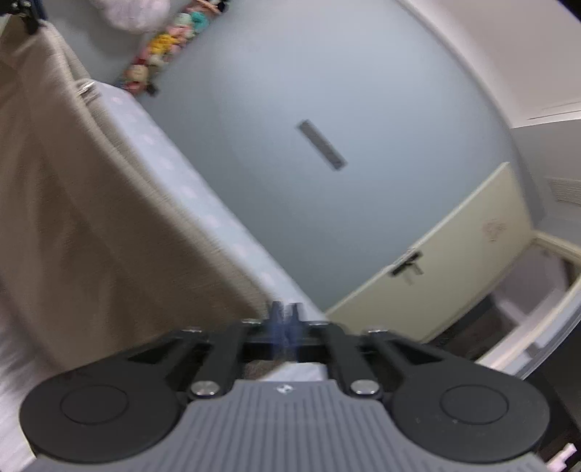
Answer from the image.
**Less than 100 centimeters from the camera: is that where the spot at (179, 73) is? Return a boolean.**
false

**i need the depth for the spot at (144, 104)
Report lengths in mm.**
1741 millimeters

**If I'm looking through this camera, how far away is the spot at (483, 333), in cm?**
433.7 centimeters

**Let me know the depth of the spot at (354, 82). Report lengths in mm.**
1556 millimeters

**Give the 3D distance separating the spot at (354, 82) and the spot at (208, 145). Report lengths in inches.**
43.2 inches

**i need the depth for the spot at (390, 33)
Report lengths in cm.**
141.0 centimeters

